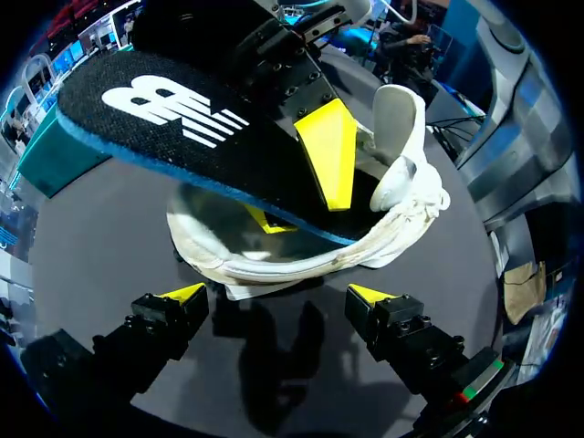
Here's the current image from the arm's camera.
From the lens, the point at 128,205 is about 19.3 centimeters away.
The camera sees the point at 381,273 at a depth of 18.7 centimeters.
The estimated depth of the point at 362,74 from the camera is 38.8 centimeters.
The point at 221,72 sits 8.5 centimeters from the camera.
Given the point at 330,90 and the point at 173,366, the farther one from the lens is the point at 173,366.
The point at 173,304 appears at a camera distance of 6.7 centimeters.
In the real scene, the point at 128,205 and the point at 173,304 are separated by 21.3 centimeters, point to point.
